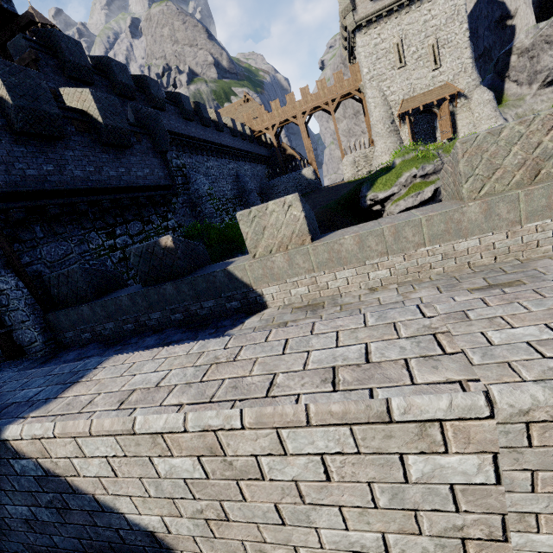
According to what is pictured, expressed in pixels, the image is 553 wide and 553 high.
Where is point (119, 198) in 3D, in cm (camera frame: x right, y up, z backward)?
(-614, 306, -1083)

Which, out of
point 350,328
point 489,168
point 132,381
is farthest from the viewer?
point 489,168

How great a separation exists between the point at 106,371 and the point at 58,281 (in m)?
6.43

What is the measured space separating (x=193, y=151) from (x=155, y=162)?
1131 cm

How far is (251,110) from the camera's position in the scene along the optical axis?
154 feet

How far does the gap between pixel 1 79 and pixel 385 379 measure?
37.0 ft

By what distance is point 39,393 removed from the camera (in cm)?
260

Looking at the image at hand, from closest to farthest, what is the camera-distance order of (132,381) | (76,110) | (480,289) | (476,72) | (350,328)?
(350,328), (132,381), (480,289), (76,110), (476,72)

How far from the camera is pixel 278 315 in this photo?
17.2ft

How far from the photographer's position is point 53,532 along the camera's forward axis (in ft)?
8.30

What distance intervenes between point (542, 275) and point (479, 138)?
7.26 feet

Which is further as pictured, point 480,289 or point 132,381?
point 480,289

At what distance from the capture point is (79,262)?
9.16 metres

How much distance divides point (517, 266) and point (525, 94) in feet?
135

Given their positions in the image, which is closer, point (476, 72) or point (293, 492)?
point (293, 492)

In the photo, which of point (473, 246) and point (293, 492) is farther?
point (473, 246)

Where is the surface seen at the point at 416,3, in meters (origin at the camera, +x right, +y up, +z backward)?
(13.58, 26.44, -26.73)

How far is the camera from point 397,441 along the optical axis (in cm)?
128

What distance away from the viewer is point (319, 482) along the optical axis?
1.50 m

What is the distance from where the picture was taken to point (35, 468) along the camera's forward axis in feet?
7.25

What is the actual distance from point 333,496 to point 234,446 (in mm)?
601

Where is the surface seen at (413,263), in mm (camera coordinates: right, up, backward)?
(2393, 219, -4832)

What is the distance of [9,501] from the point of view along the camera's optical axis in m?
2.53
